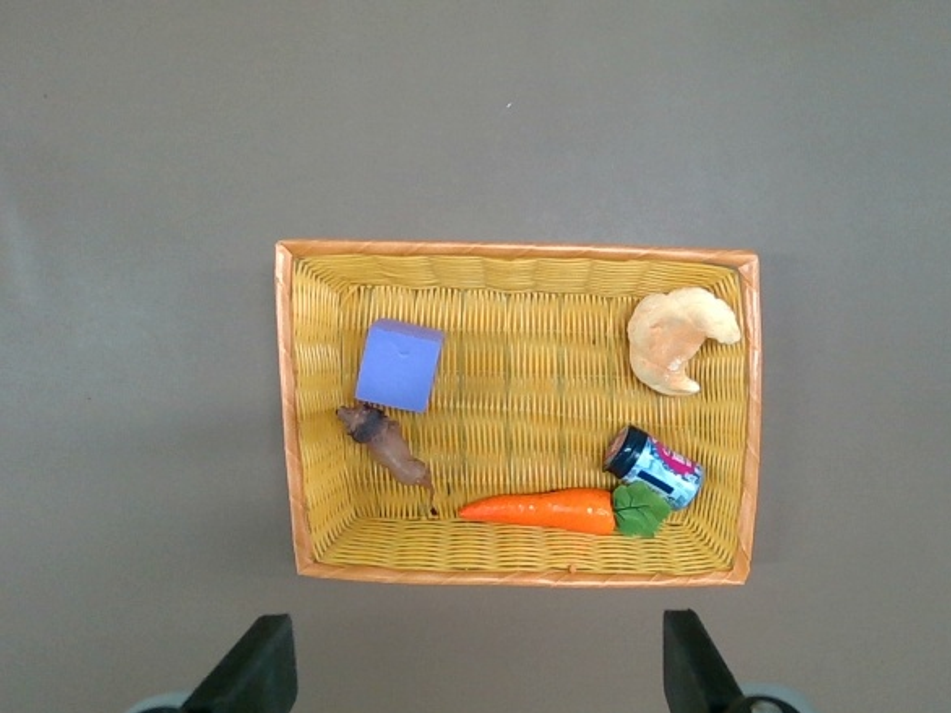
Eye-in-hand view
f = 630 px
Homework: in the wrist camera image, how far above or below the gripper axis is the yellow basket at 536,390?
Answer: Up by 13 mm
Say whether the arm needs to shift left or right to align with the yellow basket at 536,390.
Answer: Right
Does the TCP fall short of the yellow basket at 536,390 after 290 mm along its heading? True or false?
Answer: True
